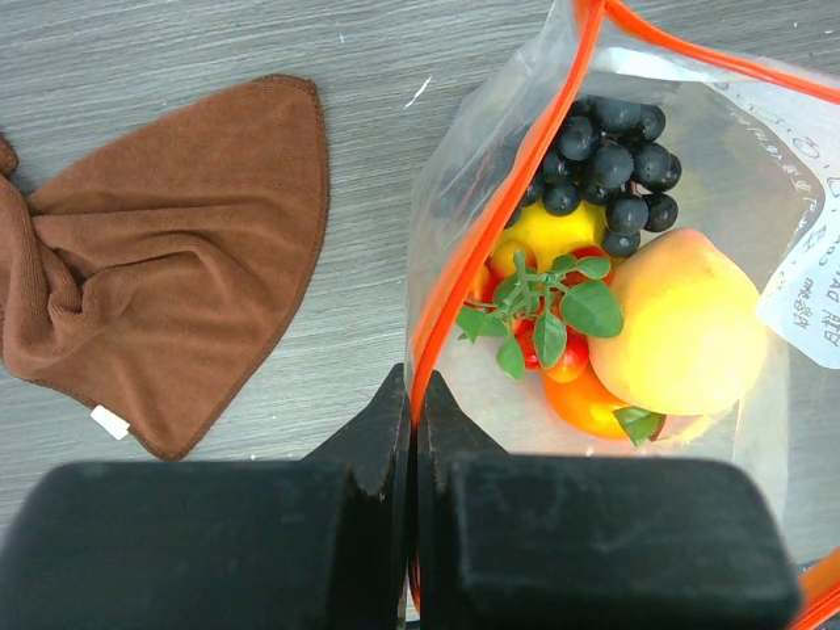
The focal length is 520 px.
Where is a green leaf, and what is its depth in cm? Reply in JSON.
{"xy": [591, 309], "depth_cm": 22.5}
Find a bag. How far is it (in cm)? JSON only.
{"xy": [756, 169], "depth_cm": 33.0}
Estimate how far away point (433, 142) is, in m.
0.32
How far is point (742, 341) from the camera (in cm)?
21.3
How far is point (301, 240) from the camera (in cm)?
33.0
